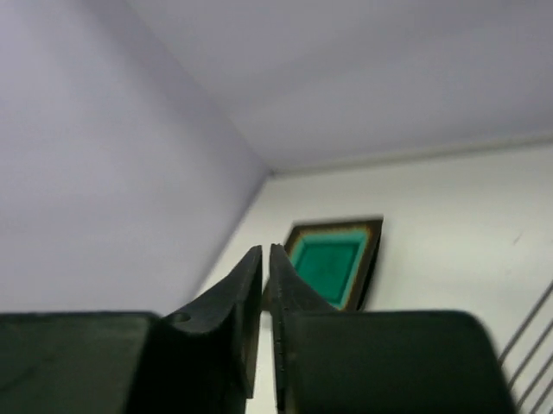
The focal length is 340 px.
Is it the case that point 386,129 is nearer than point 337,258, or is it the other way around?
point 337,258

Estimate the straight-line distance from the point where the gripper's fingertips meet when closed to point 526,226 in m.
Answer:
0.487

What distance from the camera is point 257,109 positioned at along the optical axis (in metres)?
0.835

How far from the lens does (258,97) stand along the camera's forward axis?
2.628 feet

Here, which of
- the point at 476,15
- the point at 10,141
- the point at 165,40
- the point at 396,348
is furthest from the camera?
the point at 165,40

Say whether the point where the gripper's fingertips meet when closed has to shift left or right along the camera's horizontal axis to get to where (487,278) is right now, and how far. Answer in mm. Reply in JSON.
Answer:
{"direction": "right", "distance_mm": 292}

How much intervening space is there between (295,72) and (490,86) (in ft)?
1.164

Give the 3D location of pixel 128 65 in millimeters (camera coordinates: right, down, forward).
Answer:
(-339, -325, 766)

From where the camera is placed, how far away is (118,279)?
73.6 cm

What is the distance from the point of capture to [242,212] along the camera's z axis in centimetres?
98.0

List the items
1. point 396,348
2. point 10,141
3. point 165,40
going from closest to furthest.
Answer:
point 396,348
point 10,141
point 165,40

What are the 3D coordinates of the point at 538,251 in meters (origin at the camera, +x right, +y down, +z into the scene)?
(0.346, 0.056, 0.448)

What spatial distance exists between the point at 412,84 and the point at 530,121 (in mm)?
203

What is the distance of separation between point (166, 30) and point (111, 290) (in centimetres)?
58.8

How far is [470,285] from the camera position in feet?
1.543

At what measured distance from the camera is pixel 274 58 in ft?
2.273

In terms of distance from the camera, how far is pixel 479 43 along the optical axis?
20.15 inches

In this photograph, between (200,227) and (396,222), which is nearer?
(396,222)

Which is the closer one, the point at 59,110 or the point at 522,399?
the point at 522,399

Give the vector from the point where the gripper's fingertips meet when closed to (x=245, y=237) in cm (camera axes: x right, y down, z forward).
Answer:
(-8.0, 5.5, 75.0)

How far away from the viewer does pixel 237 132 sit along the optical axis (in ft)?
3.115

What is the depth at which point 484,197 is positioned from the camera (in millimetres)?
552

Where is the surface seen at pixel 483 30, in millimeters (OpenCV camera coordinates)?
(302, -263, 496)

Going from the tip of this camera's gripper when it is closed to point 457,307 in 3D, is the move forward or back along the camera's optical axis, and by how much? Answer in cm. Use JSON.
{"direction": "forward", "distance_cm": 31.2}

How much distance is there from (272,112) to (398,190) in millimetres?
350

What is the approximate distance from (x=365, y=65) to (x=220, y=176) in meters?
0.475

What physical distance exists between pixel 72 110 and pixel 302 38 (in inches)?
18.91
